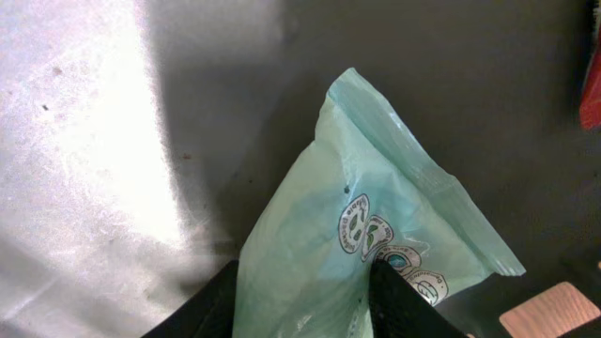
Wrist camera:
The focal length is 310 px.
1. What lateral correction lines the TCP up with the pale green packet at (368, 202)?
1.8 centimeters right
